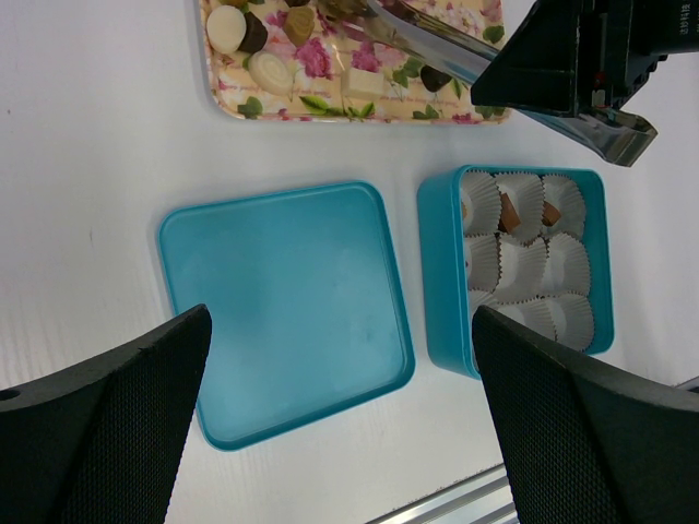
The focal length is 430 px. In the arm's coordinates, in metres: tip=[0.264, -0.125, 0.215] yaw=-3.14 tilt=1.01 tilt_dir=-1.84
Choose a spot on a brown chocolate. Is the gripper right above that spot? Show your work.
Brown chocolate: at (510, 221)
Spot straight below the gripper: (240, 307)
Offset right in the picture ≈ 0.259 m
Offset up in the picture ≈ 0.084 m
Picture right, in the arm's axes = (cos(yaw), sin(yaw)) = (cos(-3.14), sin(-3.14)) = (-1.000, -0.002)
Picture up, in the arm's axes = (-sin(yaw), cos(yaw)) = (0.002, -1.000)
Move = offset right × picture right + offset up × picture up = 0.259 × (-1.000, -0.002) + 0.084 × (0.002, -1.000) = (-0.259, -0.085) m
Goal = tip + move = (0.264, -0.125) + (-0.259, -0.085) = (0.005, -0.210) m
Length of the move = √((-0.259)² + (-0.085)²) = 0.273 m
Lined up (within 0.02 m)? 0.273 ≥ 0.02, so no
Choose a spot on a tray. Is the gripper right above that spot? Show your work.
Tray: at (292, 270)
Spot straight below the gripper: (240, 307)
Offset right in the picture ≈ 0.040 m
Offset up in the picture ≈ 0.030 m
Picture right, in the arm's axes = (cos(yaw), sin(yaw)) = (cos(-3.14), sin(-3.14)) = (-1.000, -0.002)
Picture up, in the arm's axes = (-sin(yaw), cos(yaw)) = (0.002, -1.000)
Move = offset right × picture right + offset up × picture up = 0.040 × (-1.000, -0.002) + 0.030 × (0.002, -1.000) = (-0.040, -0.030) m
Goal = tip + move = (0.264, -0.125) + (-0.040, -0.030) = (0.224, -0.155) m
Length of the move = √((-0.040)² + (-0.030)²) = 0.050 m
Lined up (within 0.02 m)? 0.050 ≥ 0.02, so no
